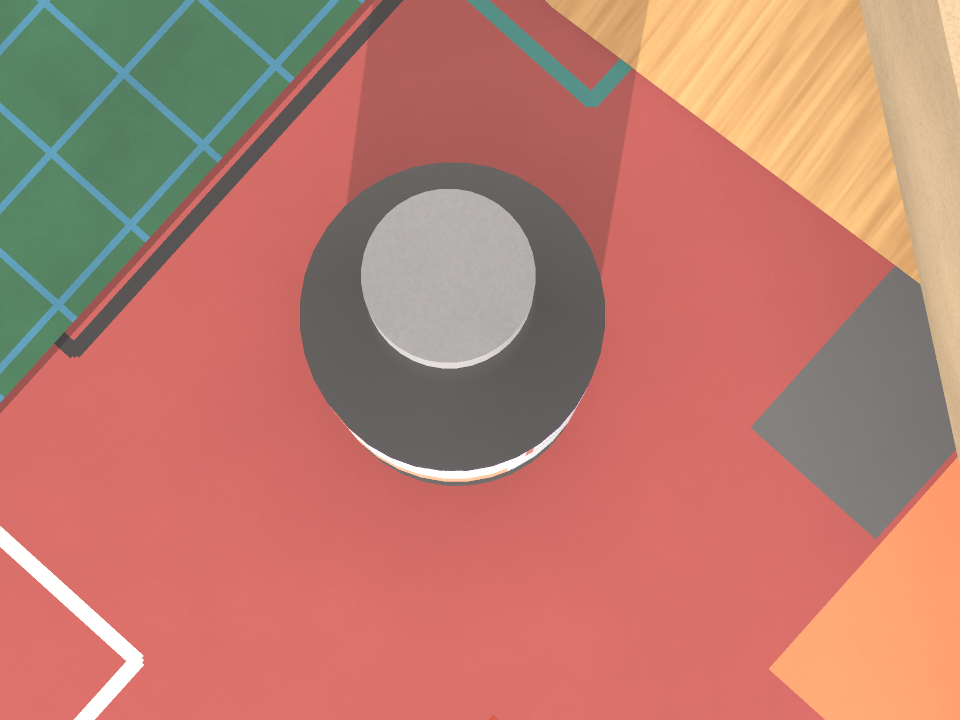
Q1. The spot at 917,91 from the bottle at 453,321, distance?
[1] 12 in
[2] 27 in
[3] 8 in
[4] 18 in
A1. [3] 8 in

Q2. Is the camera more than 60 in away from the spot at 714,697?
[1] Yes
[2] No
A2. [2] No

Q3. So how far away from us is the spot at 538,368 in this picture?
[1] 28 in
[2] 159 in
[3] 89 in
[4] 50 in
A3. [1] 28 in

Q4. Camera distance of the bottle at 453,321?
[1] 49 in
[2] 14 in
[3] 26 in
A4. [3] 26 in

Q5. Tell me the distance from the viewpoint to the spot at 917,91.
[1] 47 in
[2] 32 in
A5. [2] 32 in

Q6. Which is at a greater distance from the camera, the spot at 190,392 or the spot at 339,409?
[1] the spot at 339,409
[2] the spot at 190,392
A6. [2] the spot at 190,392

